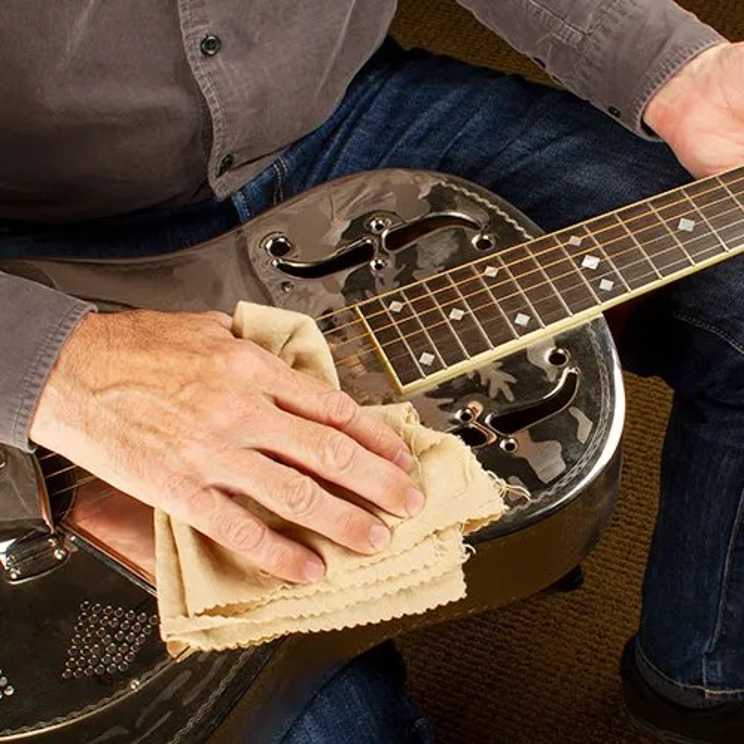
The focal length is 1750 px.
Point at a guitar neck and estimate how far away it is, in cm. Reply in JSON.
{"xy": [671, 234], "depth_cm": 107.5}
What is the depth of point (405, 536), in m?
0.94
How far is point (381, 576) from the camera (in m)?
0.94
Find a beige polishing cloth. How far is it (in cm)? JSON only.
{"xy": [351, 576], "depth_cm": 93.7}
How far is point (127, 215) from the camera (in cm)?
114.9
